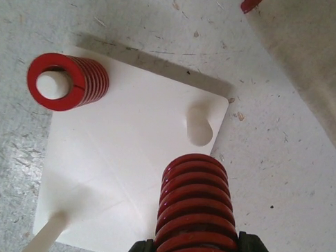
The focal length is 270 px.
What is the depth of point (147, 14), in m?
0.187
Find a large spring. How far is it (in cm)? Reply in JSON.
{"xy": [194, 202], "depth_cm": 9.4}
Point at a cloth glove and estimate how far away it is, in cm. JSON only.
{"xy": [329, 84], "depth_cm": 19.6}
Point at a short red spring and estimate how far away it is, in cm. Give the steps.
Position in the image: (66, 79)
Endpoints: (68, 55), (68, 108)
Span in the image = 108 - 55 = 53 px
True span ≈ 2.7 cm
Depth = focal length × true span / span in the image = 270 × 2.7 / 53 = 13.8 cm
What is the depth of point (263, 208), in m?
0.241
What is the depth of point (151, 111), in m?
0.209
